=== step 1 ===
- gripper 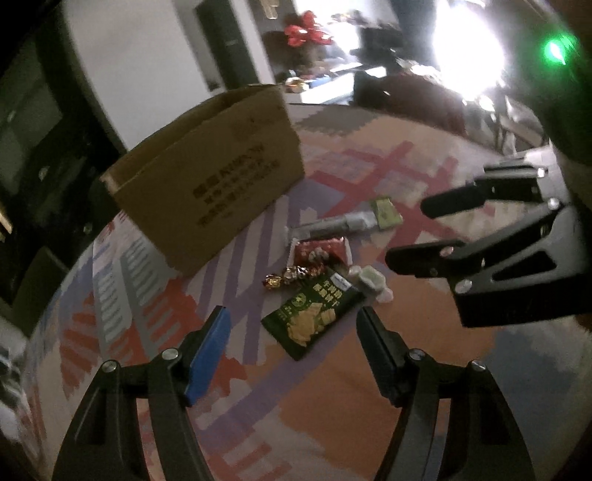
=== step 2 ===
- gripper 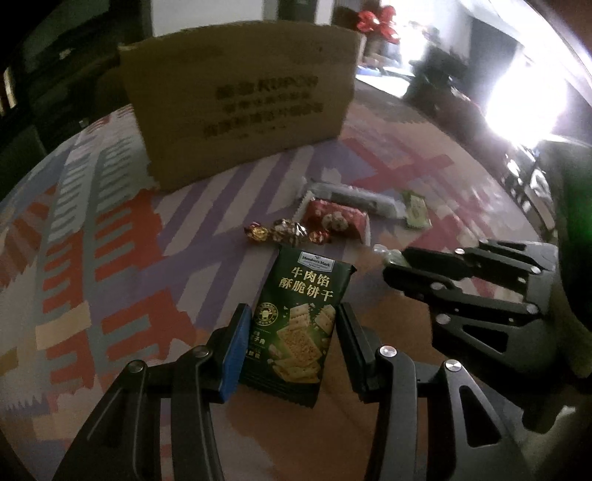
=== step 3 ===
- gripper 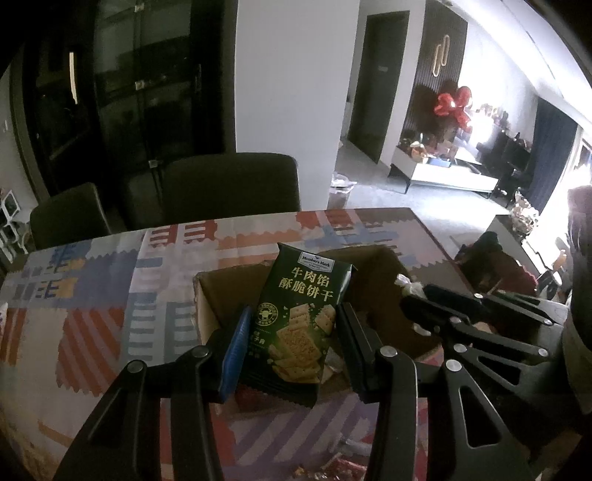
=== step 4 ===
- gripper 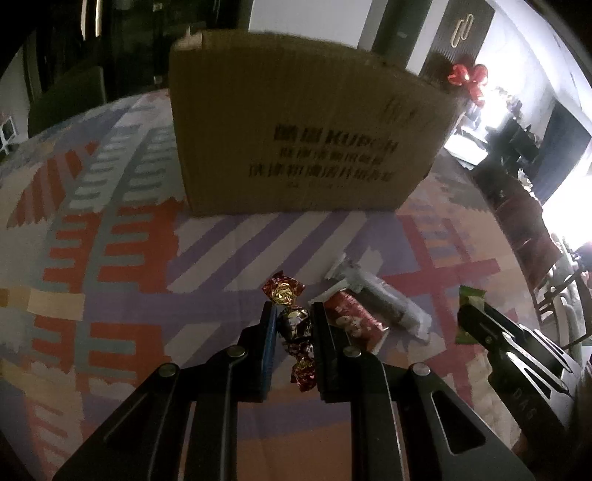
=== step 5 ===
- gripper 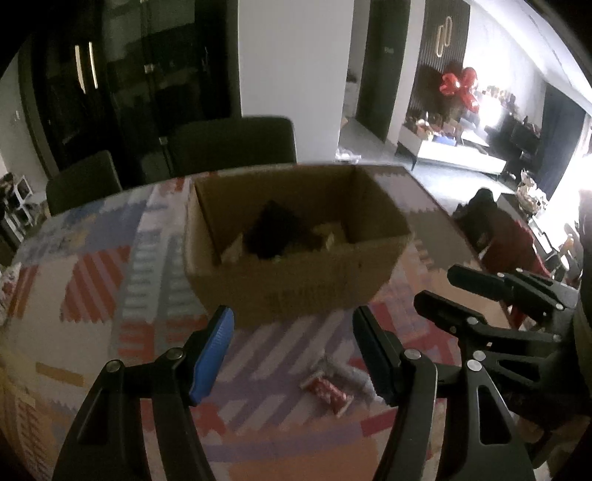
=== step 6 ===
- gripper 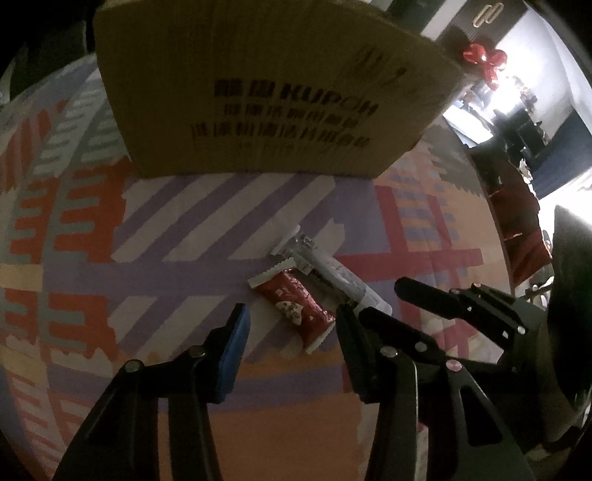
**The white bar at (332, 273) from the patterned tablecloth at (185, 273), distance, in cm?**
It comes to 10.6 cm.

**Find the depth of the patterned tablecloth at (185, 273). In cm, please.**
Looks like 14.9 cm.

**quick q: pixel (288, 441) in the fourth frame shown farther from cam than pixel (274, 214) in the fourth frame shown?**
No

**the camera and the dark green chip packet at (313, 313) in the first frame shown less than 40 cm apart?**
Yes

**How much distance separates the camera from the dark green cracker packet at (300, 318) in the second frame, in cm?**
11.4 cm or so.

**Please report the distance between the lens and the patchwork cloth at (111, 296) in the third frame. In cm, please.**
It's roughly 34.4 cm from the lens.

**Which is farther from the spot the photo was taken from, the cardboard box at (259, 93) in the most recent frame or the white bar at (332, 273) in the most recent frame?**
The white bar is farther.

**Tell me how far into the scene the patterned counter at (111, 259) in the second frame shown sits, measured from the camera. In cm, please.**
That's 15.9 cm.

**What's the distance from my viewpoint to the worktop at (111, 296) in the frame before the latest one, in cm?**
31.3 cm, roughly.

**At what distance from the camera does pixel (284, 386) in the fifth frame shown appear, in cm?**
Approximately 25.4 cm.

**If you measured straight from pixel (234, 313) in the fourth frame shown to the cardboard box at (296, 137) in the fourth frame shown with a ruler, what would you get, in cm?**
They're about 13.4 cm apart.

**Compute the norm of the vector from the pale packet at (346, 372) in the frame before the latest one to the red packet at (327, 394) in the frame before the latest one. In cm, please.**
3.8 cm or so.

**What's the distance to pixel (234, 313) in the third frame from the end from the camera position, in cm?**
Roughly 16.0 cm from the viewpoint.

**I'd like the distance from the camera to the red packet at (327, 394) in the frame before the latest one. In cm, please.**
Around 23.3 cm.

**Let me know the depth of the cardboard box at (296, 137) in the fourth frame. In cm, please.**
14.4 cm.

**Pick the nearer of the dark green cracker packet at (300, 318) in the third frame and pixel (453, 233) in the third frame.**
The nearer one is the dark green cracker packet at (300, 318) in the third frame.

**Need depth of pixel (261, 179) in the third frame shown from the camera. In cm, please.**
I'd say 55.3 cm.

